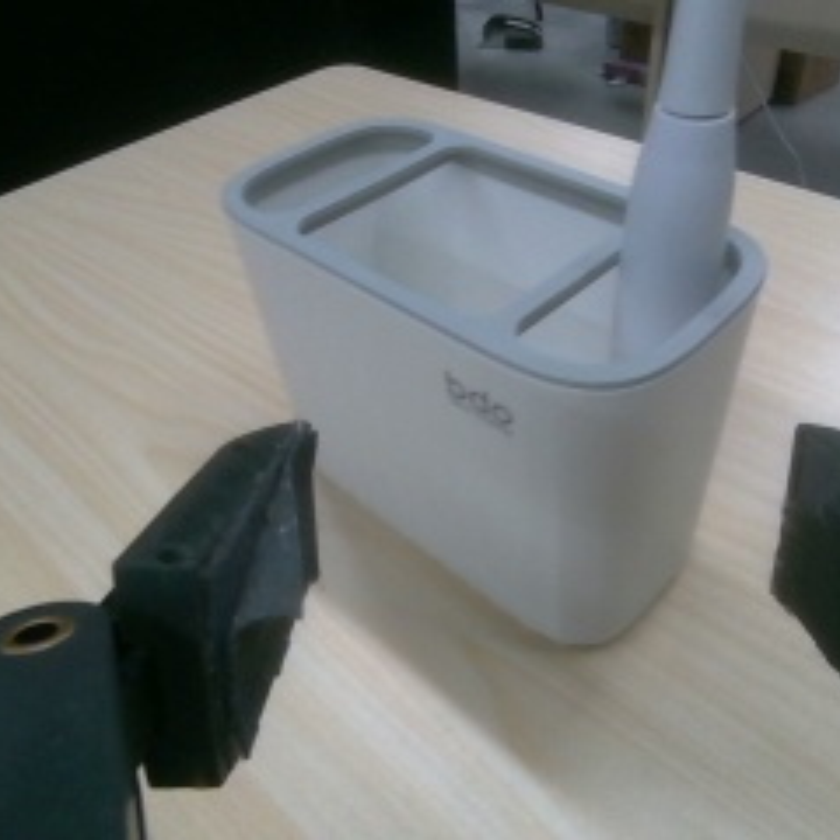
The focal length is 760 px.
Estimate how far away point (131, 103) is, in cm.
97.9
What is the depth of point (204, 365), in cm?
34.3
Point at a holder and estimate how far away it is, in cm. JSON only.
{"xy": [491, 400], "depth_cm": 17.0}
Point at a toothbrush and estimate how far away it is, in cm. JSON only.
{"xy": [673, 194], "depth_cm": 16.0}
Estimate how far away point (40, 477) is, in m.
0.298
